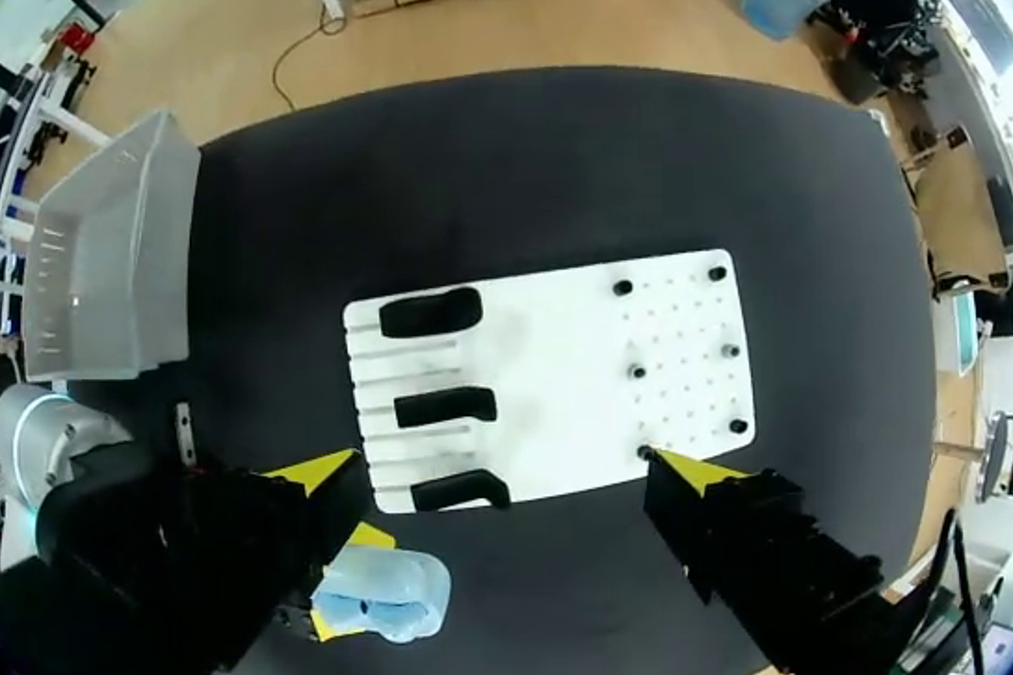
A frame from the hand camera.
Query: Suppose the fingers open to 20 centimetres. Is the board at pixel (562, 359) narrow enough to slip between them? Return JSON.
Result: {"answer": true}
Query: From the camera's view, compared with the board at pixel (562, 359), is the case at pixel (385, 597) right or left? Return JSON.
Result: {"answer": "left"}
Query: Which vertical direction in the image is the board at pixel (562, 359) from the case at pixel (385, 597)? Answer up or down. Return JSON.
Result: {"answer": "up"}
